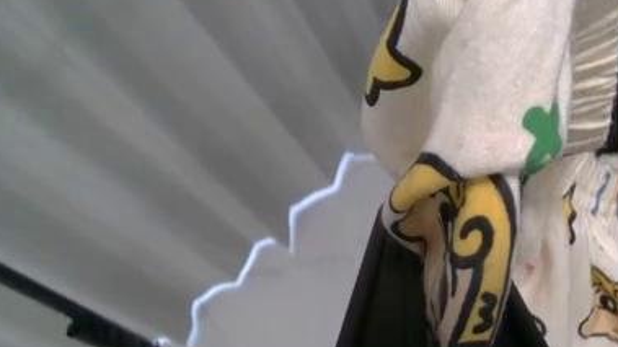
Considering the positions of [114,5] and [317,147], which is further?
[317,147]

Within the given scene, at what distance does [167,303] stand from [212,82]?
66.7 centimetres

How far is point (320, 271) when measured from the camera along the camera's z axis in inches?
60.07

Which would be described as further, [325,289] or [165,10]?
[325,289]

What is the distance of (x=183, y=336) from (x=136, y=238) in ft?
1.206

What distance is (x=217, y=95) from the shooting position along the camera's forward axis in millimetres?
1365

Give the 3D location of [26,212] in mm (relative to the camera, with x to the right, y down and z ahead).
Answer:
(-613, 91, 1240)

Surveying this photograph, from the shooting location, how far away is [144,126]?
1.297 metres

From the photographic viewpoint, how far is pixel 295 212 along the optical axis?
168.8 centimetres

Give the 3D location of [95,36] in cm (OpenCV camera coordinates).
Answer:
(-42.7, -27.4, 116.3)

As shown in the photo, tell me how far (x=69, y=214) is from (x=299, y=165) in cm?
61.9

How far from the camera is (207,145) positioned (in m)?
1.411

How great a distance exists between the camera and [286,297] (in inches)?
60.16

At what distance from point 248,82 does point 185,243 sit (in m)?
0.482

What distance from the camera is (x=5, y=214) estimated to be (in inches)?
47.83

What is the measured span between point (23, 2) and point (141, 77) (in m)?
0.253

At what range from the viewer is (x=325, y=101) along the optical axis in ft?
5.045

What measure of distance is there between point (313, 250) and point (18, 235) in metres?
0.742

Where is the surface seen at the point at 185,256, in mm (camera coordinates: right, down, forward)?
(-343, 239, 1532)

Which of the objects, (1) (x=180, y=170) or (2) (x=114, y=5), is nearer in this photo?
(2) (x=114, y=5)

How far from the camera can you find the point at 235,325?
5.102 ft
